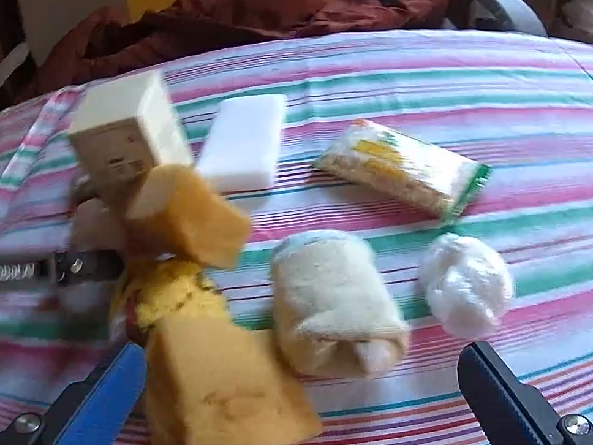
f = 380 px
Question: Which of the white plastic ball or the yellow sponge has the larger y coordinate if y increases downward in the image?
Answer: the yellow sponge

Question: If this picture were rotated 90 degrees counterclockwise, which of the white block at (245, 140) or the white plastic ball would be further left?
Answer: the white block

Question: A helper must lay a rope straight from the camera to one object. Which requires the longest rope, the white block at (245, 140) or the white plastic ball?
Answer: the white block

Question: If a scanner read this picture from top to bottom, which of the yellow sponge or the white block at (245, 140) would get scanned first?
Answer: the white block

